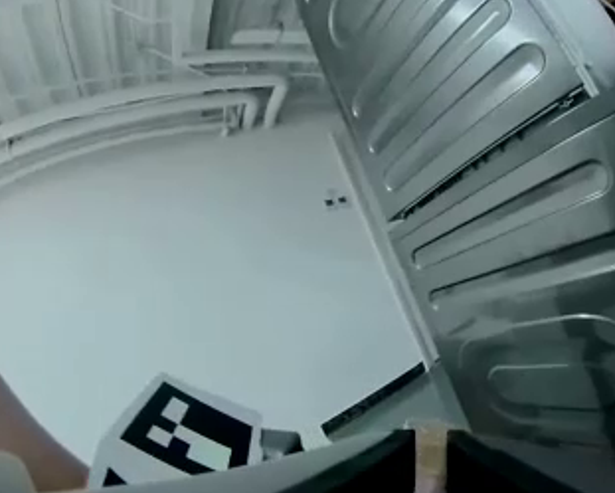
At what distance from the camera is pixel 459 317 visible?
500 millimetres

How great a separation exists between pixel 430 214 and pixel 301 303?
159.2 cm

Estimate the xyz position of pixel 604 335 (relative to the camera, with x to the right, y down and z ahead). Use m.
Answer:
(0.375, 0.112, 0.248)

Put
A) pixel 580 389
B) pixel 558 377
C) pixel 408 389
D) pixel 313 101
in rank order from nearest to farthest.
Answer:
pixel 580 389 < pixel 558 377 < pixel 408 389 < pixel 313 101

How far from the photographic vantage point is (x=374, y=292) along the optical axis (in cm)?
215.3

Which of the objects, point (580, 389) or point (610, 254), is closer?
point (610, 254)

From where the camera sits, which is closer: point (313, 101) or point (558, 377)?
point (558, 377)

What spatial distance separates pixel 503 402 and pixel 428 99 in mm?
580

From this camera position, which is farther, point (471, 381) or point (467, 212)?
point (471, 381)

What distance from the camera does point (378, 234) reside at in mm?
2301

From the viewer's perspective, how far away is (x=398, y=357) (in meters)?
2.037

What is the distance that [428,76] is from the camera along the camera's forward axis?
44.1cm

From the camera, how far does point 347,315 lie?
2058 mm

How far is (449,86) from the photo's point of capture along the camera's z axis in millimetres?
407

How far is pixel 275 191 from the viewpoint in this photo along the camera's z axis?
7.319ft

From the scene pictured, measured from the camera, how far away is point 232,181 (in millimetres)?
2182

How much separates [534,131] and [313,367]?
1.877m

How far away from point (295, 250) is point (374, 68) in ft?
5.349

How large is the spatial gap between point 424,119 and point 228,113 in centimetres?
197.7

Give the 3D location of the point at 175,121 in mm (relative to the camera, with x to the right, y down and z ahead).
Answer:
(-939, -842, 2109)

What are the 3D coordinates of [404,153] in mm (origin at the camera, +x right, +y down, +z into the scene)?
(171, -179, 537)

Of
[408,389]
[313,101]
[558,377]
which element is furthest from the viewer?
[313,101]

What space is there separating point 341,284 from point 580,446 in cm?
184.5
